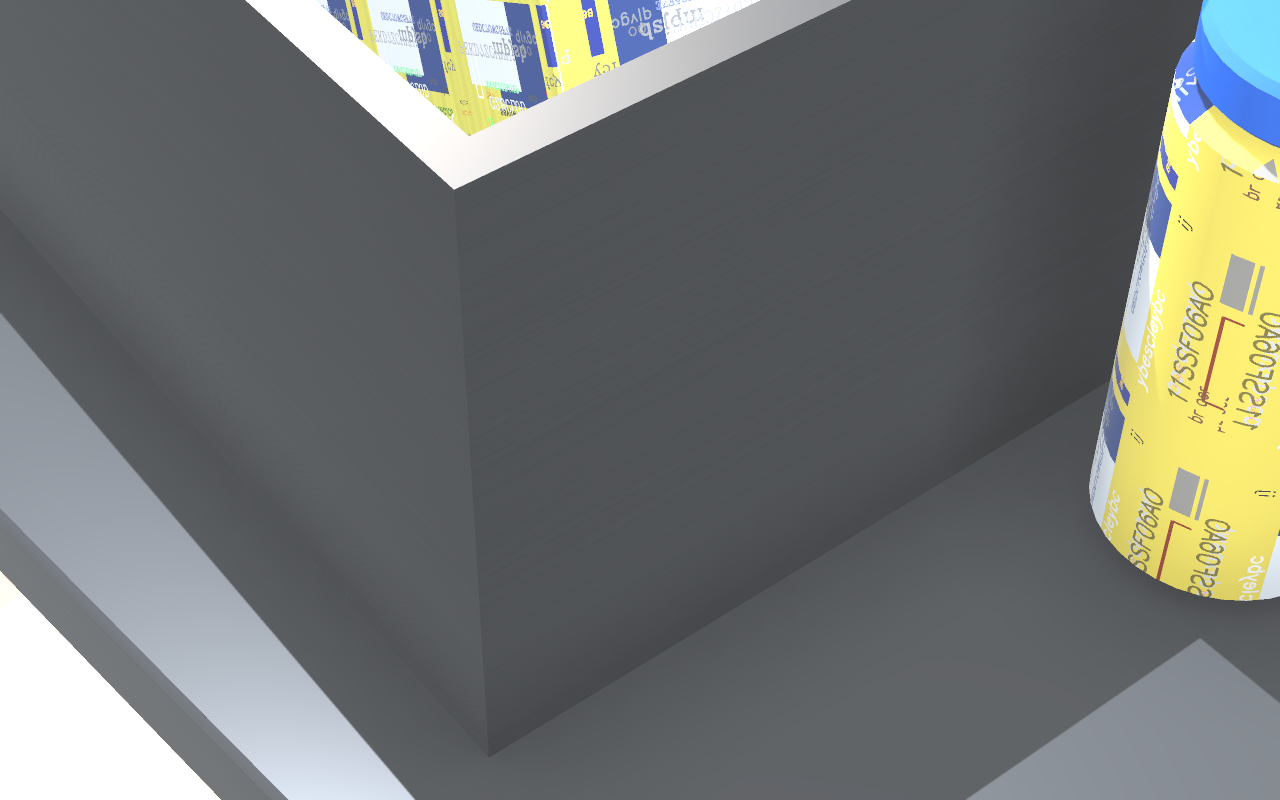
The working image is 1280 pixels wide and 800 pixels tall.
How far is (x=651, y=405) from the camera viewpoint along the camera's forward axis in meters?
0.50

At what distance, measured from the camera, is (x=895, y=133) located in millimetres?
503

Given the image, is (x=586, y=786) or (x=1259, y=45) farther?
(x=586, y=786)

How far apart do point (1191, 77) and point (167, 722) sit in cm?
28.1

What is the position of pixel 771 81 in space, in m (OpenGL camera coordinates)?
(0.026, 0.062, -0.465)

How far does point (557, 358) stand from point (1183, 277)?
14.3 cm

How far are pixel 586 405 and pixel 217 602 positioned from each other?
136mm

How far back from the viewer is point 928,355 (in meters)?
0.57

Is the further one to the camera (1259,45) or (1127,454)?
(1127,454)

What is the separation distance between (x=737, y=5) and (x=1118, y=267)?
0.409ft

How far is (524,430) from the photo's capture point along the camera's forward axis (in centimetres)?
48.1

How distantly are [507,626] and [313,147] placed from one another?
116 millimetres

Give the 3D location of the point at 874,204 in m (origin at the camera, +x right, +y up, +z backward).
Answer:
(0.050, 0.042, -0.513)

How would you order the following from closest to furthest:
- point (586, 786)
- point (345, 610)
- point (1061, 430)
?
1. point (586, 786)
2. point (345, 610)
3. point (1061, 430)

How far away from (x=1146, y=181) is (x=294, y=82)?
22.6cm

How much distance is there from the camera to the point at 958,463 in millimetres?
607

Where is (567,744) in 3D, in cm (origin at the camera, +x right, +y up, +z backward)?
(-1.7, -7.9, -54.9)

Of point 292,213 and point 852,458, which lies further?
point 852,458

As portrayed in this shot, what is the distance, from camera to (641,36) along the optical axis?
1.764 ft

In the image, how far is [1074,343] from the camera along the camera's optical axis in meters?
0.61

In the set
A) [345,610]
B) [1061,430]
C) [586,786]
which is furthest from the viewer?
[1061,430]

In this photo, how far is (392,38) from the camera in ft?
1.98

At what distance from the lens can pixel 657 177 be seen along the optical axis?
460mm
